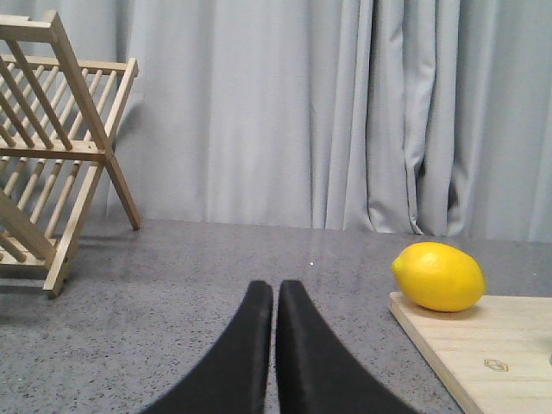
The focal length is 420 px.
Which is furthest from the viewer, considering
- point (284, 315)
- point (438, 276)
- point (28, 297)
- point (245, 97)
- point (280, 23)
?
point (245, 97)

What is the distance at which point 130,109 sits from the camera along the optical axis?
74.6 cm

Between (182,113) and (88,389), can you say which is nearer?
(88,389)

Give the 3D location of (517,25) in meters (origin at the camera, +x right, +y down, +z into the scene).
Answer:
(0.428, -0.291, 0.761)

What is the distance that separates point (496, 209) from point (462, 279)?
494 millimetres

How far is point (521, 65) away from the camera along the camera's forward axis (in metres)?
0.78

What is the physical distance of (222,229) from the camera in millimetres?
741

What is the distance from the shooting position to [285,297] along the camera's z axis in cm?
10.2

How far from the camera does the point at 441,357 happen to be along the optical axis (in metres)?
0.34

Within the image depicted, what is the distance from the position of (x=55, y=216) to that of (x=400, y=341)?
409 mm

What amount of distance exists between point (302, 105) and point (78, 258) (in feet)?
1.44

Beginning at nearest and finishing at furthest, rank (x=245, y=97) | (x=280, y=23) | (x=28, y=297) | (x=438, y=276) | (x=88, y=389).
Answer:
(x=88, y=389), (x=438, y=276), (x=28, y=297), (x=280, y=23), (x=245, y=97)

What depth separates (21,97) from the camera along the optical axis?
1.474 feet

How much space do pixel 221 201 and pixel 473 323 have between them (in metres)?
0.51

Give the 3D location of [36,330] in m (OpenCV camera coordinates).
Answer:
(-0.209, 0.123, 0.374)

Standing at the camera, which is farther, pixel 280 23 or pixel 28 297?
pixel 280 23

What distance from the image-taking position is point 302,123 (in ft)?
2.52

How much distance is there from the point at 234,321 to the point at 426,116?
28.53 inches

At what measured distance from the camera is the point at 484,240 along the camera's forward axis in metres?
0.79

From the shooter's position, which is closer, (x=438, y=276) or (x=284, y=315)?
(x=284, y=315)

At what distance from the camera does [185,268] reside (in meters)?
0.55

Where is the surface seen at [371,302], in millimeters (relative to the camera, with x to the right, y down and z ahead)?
(105, 126, 475)

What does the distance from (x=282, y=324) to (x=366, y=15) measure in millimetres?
713
